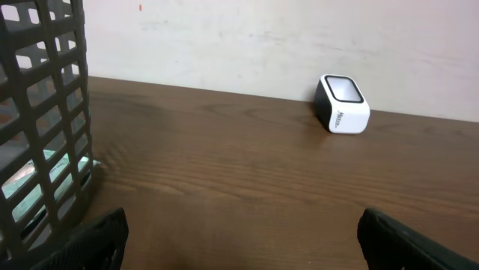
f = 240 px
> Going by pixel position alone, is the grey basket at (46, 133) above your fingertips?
yes
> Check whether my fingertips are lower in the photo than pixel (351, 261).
no
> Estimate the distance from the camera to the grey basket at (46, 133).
6.7 inches
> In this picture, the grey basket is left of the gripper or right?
left
